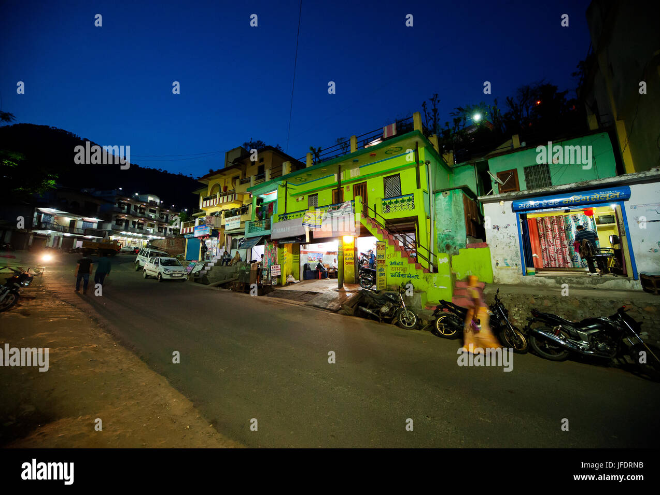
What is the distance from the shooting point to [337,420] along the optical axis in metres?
3.02

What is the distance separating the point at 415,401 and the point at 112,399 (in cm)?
424

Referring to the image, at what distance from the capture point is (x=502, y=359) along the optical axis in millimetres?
5267

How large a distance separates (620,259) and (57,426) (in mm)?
15685

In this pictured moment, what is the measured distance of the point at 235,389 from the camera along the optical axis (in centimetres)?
374

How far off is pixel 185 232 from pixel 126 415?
31.3 m

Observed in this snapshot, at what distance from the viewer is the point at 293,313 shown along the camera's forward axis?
929cm

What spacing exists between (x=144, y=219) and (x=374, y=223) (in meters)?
60.0

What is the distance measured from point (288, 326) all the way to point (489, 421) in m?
5.52

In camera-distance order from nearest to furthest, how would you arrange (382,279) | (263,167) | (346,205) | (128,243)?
(382,279)
(346,205)
(263,167)
(128,243)

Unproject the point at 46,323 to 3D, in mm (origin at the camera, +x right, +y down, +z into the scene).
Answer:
(-7240, 1930, 6209)

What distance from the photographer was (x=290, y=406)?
3335mm

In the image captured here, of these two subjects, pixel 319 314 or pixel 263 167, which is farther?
pixel 263 167

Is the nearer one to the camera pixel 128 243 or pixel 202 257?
pixel 202 257

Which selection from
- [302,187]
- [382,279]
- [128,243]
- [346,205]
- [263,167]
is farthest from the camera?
[128,243]

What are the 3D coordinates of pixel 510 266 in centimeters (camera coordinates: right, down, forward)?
(651, 68, 856)

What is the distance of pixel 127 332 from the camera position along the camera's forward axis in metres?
6.18

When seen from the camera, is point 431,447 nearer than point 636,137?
Yes

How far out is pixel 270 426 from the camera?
2.87m

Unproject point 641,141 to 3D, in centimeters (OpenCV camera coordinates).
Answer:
(1275, -434, 965)

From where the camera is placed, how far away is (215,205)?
87.2 feet

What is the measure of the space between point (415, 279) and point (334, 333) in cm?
463

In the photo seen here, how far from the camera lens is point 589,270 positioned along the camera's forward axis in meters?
8.98
